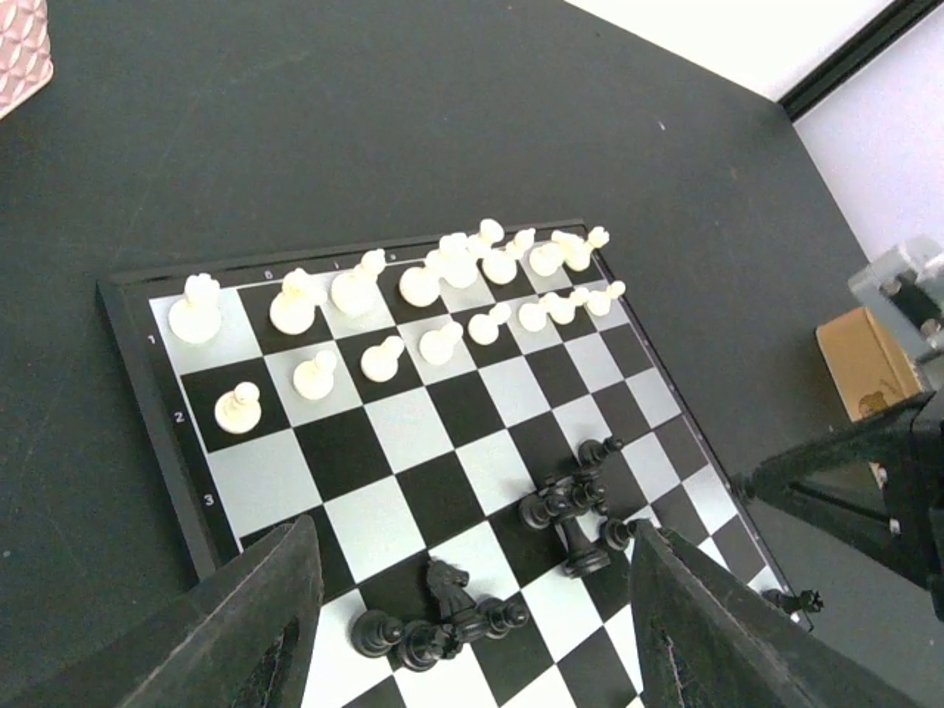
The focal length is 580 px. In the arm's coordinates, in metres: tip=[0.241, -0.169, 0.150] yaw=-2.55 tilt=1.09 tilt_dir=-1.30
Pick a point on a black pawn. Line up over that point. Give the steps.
Black pawn: at (375, 633)
Spot straight below the gripper: (268, 637)
Error right in the picture ≈ 0.028 m
Error up in the picture ≈ 0.000 m
Picture right, in the arm's axes = (cos(yaw), sin(yaw)) = (cos(-2.55), sin(-2.55)) = (-0.830, -0.558)
Picture up, in the arm's axes = (-sin(yaw), cos(yaw)) = (0.558, -0.830)
Move = error right · picture right + error up · picture up = 0.028 · (-0.830, -0.558) + 0.000 · (0.558, -0.830) = (-0.023, -0.016) m
Goal = tip + move = (0.241, -0.169) + (-0.023, -0.016) = (0.218, -0.185) m
Length of the move = √((-0.023)² + (-0.016)²) = 0.028 m
Lined up already (within 0.02 m)? 0.028 ≥ 0.02, so no
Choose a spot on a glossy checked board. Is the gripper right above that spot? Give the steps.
Glossy checked board: at (410, 468)
Spot straight below the gripper: (268, 637)
Error right in the picture ≈ 0.041 m
Error up in the picture ≈ 0.065 m
Picture right, in the arm's axes = (cos(yaw), sin(yaw)) = (cos(-2.55), sin(-2.55)) = (-0.830, -0.558)
Picture up, in the arm's axes = (-sin(yaw), cos(yaw)) = (0.558, -0.830)
Move = error right · picture right + error up · picture up = 0.041 · (-0.830, -0.558) + 0.065 · (0.558, -0.830) = (0.002, -0.077) m
Goal = tip + move = (0.241, -0.169) + (0.002, -0.077) = (0.243, -0.246) m
Length of the move = √(0.002² + (-0.077)²) = 0.077 m
Lined up (within 0.02 m)? 0.077 ≥ 0.02, so no
